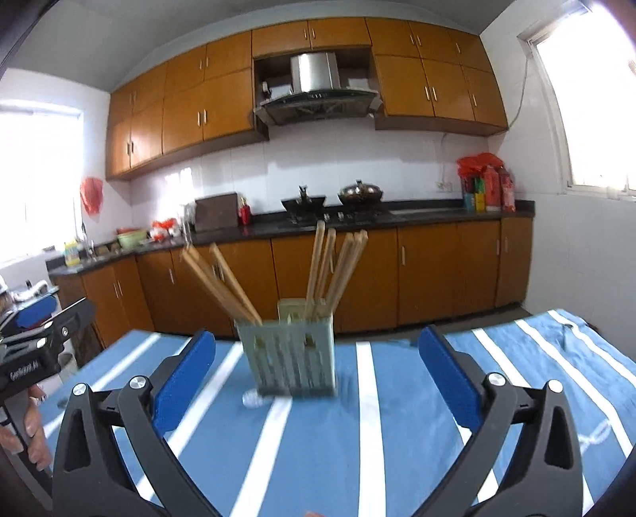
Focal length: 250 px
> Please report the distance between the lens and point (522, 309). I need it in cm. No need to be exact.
147
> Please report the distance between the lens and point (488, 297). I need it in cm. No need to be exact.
147
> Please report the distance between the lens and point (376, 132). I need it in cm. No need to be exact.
180
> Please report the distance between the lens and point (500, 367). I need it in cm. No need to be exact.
32
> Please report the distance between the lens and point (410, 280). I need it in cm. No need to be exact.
147
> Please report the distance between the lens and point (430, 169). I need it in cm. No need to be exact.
183
